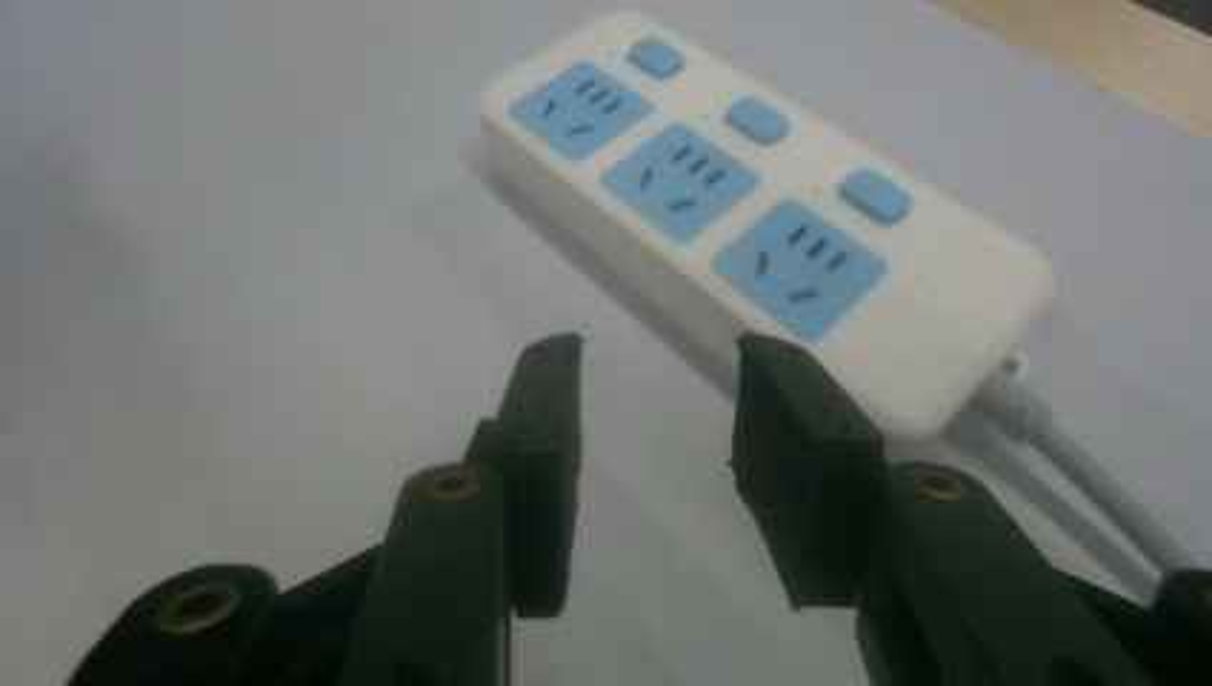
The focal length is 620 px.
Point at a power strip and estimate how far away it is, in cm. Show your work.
Location: (776, 235)
Edges: (502, 77), (986, 371)
Apparent span = √((986 - 502)² + (371 - 77)²) = 566 px
Real span ≈ 16.5 cm
Depth = focal length · real span / apparent span = 620 · 16.5 / 566 = 18.1 cm
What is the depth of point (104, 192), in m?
0.224
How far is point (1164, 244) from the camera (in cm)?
19.7
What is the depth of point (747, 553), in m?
0.156
